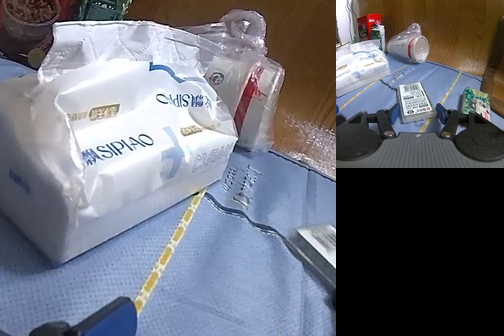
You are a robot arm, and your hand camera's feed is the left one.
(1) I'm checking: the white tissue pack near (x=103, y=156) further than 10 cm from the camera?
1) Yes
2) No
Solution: 1) Yes
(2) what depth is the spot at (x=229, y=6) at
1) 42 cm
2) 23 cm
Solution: 1) 42 cm
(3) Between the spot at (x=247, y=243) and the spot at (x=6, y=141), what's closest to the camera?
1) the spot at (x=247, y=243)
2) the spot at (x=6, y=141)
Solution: 2) the spot at (x=6, y=141)
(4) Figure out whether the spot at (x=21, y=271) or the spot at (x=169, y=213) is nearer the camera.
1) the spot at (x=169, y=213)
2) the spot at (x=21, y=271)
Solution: 2) the spot at (x=21, y=271)
